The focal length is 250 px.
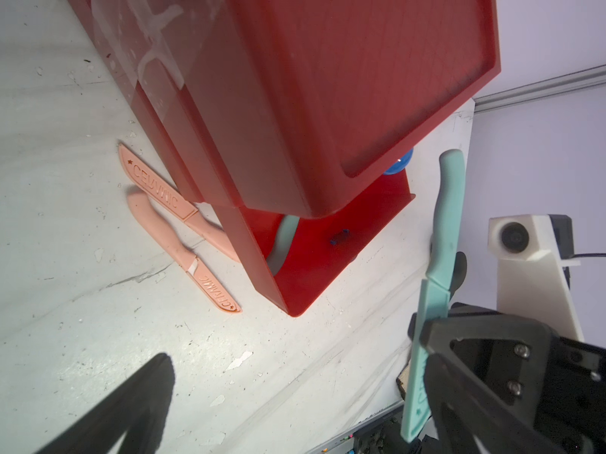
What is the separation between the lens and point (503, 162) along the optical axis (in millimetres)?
669

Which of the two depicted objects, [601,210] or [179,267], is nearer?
[179,267]

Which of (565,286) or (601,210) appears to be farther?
(601,210)

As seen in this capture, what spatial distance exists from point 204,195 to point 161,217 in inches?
3.64

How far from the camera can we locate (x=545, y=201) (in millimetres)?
602

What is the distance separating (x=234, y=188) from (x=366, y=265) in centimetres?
36.2

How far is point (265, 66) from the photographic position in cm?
7.7

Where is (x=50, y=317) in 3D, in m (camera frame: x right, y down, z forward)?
(-0.213, 0.071, 0.215)

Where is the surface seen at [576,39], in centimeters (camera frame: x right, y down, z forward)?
(52.9, -33.9, 48.8)

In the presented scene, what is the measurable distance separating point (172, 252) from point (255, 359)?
174 millimetres

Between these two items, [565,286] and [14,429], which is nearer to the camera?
[565,286]

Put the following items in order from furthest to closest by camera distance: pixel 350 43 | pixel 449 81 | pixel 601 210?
pixel 601 210
pixel 449 81
pixel 350 43

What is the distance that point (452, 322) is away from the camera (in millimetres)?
166

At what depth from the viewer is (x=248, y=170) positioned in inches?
4.63

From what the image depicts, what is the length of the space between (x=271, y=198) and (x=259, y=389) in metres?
0.323

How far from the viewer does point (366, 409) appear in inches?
19.74

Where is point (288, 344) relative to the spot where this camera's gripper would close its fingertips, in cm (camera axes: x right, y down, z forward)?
(-2.1, 11.0, 27.4)

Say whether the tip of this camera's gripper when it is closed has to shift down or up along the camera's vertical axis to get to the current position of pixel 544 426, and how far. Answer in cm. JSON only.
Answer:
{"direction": "down", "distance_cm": 6.4}

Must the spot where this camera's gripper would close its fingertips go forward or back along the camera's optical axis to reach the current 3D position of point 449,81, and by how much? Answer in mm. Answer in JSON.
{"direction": "forward", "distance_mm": 44}

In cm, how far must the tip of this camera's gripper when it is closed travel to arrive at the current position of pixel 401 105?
11.2

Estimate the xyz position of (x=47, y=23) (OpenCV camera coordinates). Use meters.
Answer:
(-0.202, -0.151, 0.199)

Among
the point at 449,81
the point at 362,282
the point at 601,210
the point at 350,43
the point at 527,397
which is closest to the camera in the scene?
the point at 350,43

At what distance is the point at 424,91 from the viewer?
0.413ft

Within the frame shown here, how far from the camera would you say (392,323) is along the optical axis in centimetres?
53.1

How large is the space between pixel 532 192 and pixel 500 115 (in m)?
0.213

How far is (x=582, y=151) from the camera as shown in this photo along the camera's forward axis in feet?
1.849

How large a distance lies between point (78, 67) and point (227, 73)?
0.215 meters
